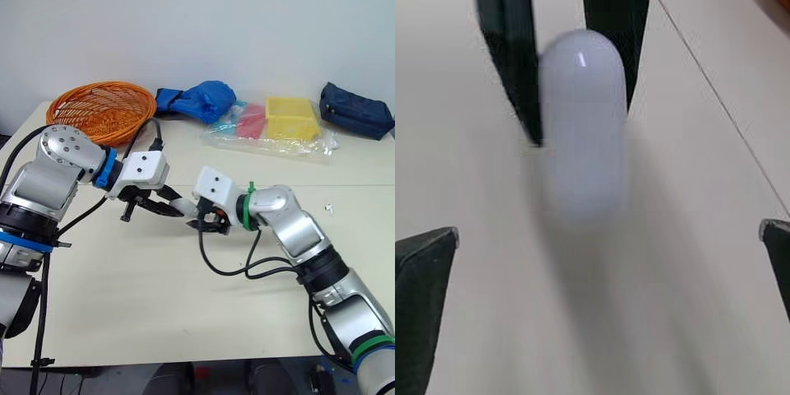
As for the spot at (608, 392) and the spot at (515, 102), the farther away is the spot at (608, 392).
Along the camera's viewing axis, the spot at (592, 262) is 239mm out.
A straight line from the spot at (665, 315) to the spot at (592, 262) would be 46mm long.
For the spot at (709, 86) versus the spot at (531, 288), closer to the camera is the spot at (531, 288).
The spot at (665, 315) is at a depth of 228mm.
